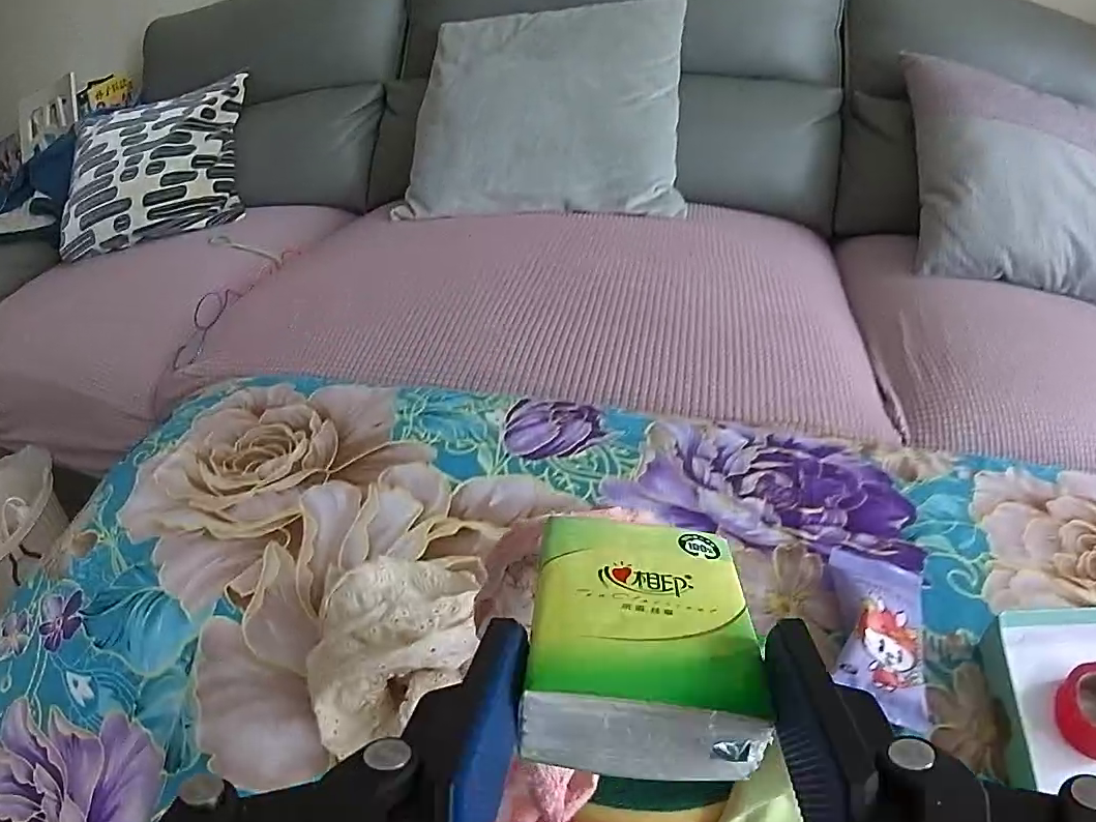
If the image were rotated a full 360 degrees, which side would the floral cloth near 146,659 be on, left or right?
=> Left.
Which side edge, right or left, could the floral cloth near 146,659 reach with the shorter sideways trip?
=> Left.
